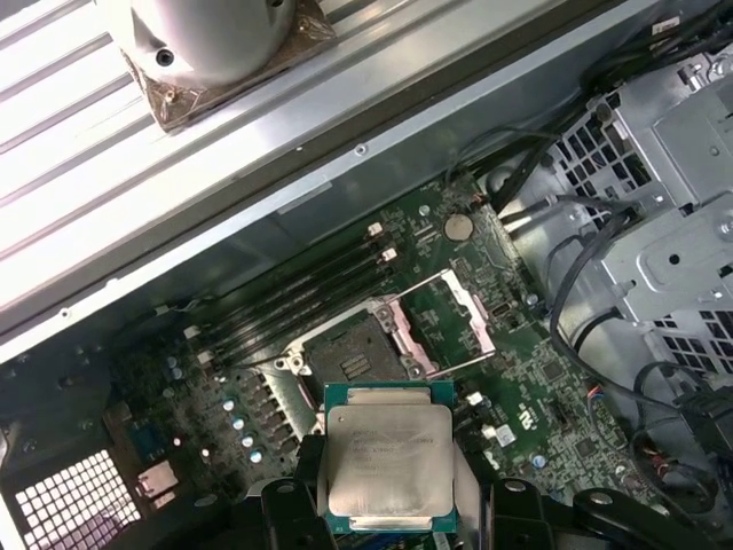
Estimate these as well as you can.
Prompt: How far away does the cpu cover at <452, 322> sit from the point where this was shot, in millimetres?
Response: 328 mm

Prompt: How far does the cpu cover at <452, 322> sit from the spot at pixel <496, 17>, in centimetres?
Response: 24.8 cm

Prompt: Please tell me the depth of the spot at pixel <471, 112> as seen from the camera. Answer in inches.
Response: 9.1 in

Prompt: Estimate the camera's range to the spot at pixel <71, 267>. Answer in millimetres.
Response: 360 mm

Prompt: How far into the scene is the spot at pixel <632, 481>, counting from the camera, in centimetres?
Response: 31.7 cm

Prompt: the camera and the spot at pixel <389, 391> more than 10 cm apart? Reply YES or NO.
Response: YES

